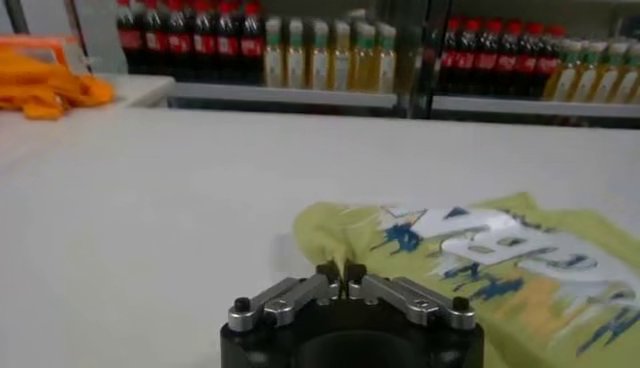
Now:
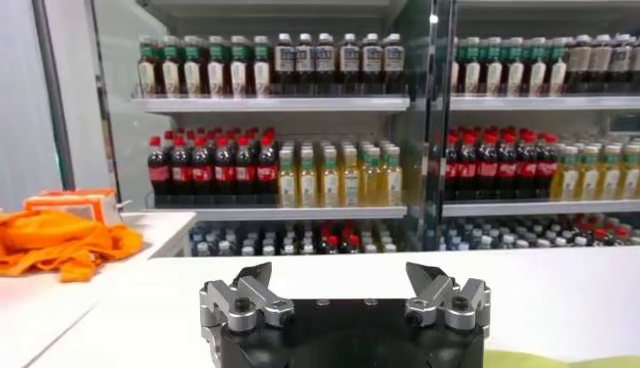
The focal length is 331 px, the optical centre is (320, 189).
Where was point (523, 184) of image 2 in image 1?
[519, 80]
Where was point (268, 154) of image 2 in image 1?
[253, 25]
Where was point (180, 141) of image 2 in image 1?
[153, 4]
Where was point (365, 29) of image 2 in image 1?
out of view
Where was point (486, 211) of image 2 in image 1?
[476, 106]
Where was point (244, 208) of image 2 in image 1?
[226, 85]
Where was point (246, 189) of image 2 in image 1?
[229, 64]
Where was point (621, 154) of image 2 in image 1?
[625, 55]
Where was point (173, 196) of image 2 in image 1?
[148, 67]
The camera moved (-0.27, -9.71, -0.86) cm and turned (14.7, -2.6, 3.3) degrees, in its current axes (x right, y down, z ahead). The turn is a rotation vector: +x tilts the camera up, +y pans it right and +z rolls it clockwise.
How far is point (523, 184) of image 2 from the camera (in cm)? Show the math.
Same point in image 1: (519, 80)
Lens distortion: small
Corrected for the turn = (519, 80) rotated by (-14.7, 2.6, -3.3) degrees = (525, 156)
Disparity in y = 156 - 184 = -28 px
Pixels from centre = 156 - 189 = -33 px
Depth = (focal length * move down - pixels from centre * move ahead) / disparity = (331 * (-9.71) - (-33) * (-0.86)) / (-28) = (-3214.01 - 28.38) / (-28) = -3242.39 / (-28) = 115.8 cm
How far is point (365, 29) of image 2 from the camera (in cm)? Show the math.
Same point in image 1: out of view, so can't triangulate
Depth ≈ 130.8 cm
